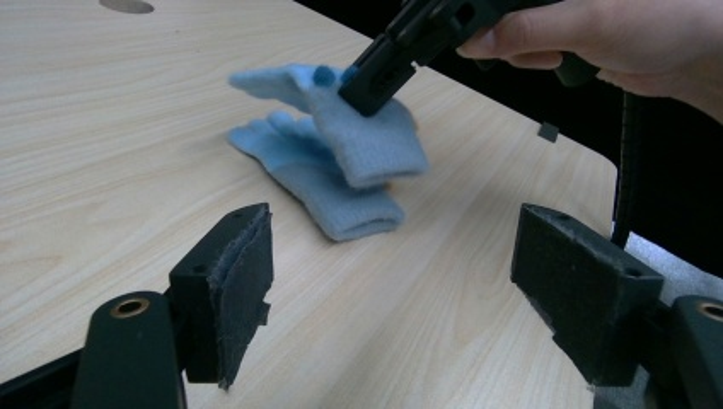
Please tell me the depth of pixel x=493, y=205 as seen from the camera. Reply in plain English.
Answer: The range from the camera to pixel x=493, y=205 is 11.4in.
Pixel x=333, y=53 or pixel x=203, y=164: which one is farther away from the camera? Reply in plain English.
Answer: Comparing pixel x=203, y=164 and pixel x=333, y=53, the more distant object is pixel x=333, y=53.
Find the distance between pixel x=572, y=21 and the camera. Reply in plain English.
Answer: The camera is separated from pixel x=572, y=21 by 6.5in.
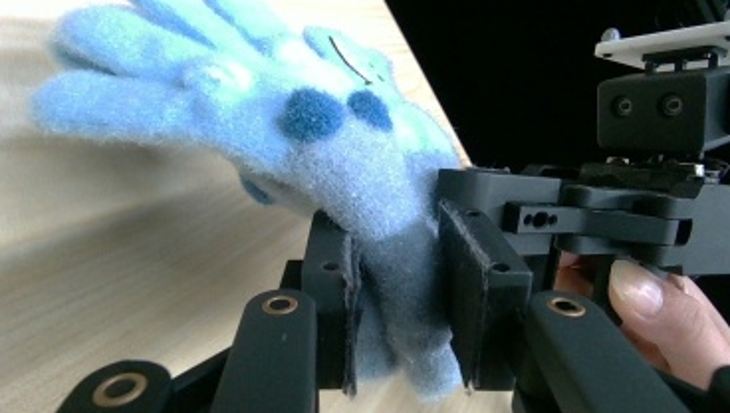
Please tell me the depth of pixel x=360, y=4 as seen from the camera. Reply in plain English.
Answer: The range from the camera to pixel x=360, y=4 is 14.6in.
Pixel x=14, y=249 or pixel x=189, y=58: which one is farther away from the camera? Reply in plain English.
Answer: Comparing pixel x=189, y=58 and pixel x=14, y=249, the more distant object is pixel x=14, y=249.
Find the distance between pixel x=108, y=241 and the camera. Reply in plain English.
Answer: The camera is separated from pixel x=108, y=241 by 5.3in.
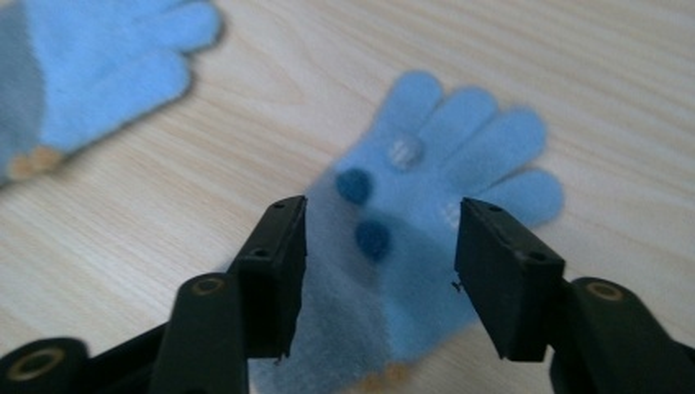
Please tell me the depth of pixel x=684, y=232 as seen from the camera. Reply in plain English.
Answer: The range from the camera to pixel x=684, y=232 is 4.9in.
Find the distance between pixel x=22, y=77 and the camera. Reply in plain English.
Answer: The camera is separated from pixel x=22, y=77 by 5.6in.
